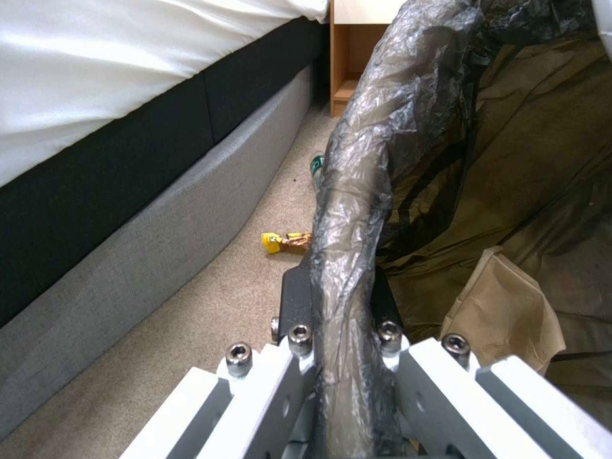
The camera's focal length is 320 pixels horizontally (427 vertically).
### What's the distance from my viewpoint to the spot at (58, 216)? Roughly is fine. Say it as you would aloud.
four hundred sixteen millimetres

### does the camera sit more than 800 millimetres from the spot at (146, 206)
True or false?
false

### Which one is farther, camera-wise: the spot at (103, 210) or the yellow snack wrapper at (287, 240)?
the yellow snack wrapper at (287, 240)

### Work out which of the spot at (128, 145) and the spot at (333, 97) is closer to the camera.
the spot at (128, 145)

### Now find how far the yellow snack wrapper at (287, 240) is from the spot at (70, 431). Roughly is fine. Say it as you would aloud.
four hundred sixty-nine millimetres

